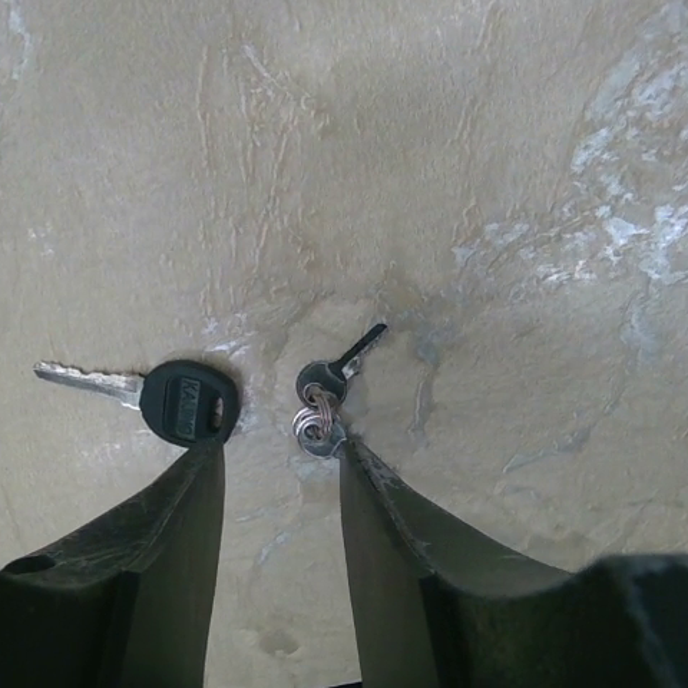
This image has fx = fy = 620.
the key seen at (x=185, y=394) camera depth (inches):
7.1
